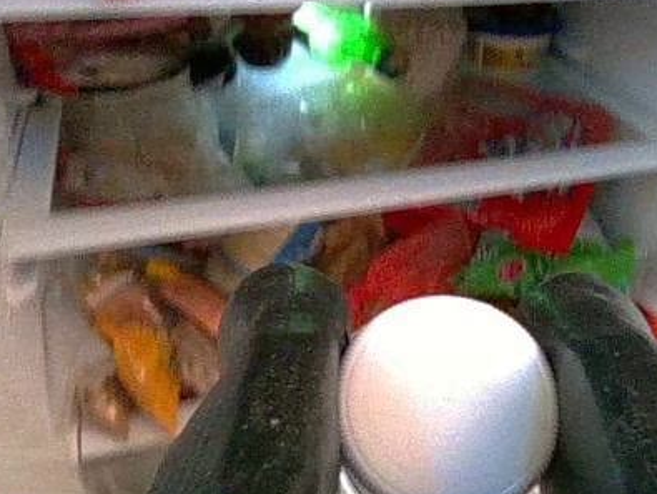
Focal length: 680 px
Question: From the viewpoint of this shot, is the white round lid located at 446,410 under 0.04 metres away? Write 1 for yes and 0 for no.
Answer: 0

Question: Can you tell how far the surface at 410,414 is from the camera? Answer in m. Digits only.
Answer: 0.079

Question: Of the surface at 582,400 and the surface at 514,167, which one is farther from the camera?
Answer: surface at 514,167

Question: Where along the depth axis is the surface at 212,258, counting from the camera? Answer in m. Digits only.
Answer: 0.547

Question: Distance, the surface at 410,414 to the surface at 514,167? Answer in m. Digits only.
Answer: 0.457

Question: Distance between the white round lid located at 446,410 and the surface at 637,147 please
Answer in m. Digits only.
Answer: 0.547

